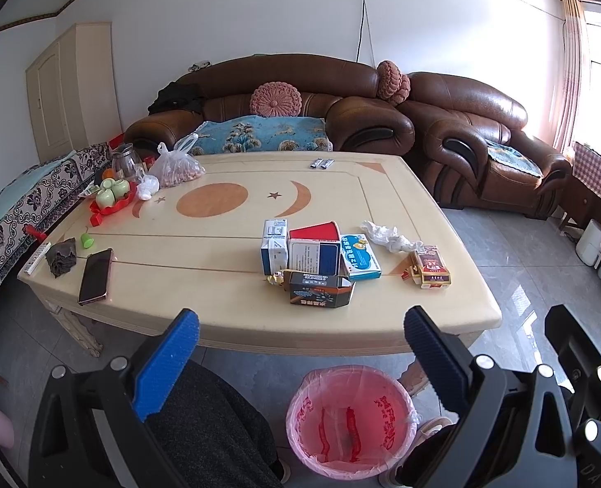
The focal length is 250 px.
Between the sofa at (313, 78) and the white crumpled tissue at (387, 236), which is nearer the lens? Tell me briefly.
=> Looks like the white crumpled tissue.
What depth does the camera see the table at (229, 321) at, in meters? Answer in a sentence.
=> That's 0.370 m.
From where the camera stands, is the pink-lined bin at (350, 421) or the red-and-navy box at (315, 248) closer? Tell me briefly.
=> Closer: the red-and-navy box
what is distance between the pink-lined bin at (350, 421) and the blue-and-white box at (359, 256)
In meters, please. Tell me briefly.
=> ~0.513 m
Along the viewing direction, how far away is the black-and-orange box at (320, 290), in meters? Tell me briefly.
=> Depth: 0.360 m.
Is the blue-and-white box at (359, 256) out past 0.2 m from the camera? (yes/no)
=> yes
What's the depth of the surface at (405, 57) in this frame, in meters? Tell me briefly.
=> Roughly 1.578 m from the viewpoint.
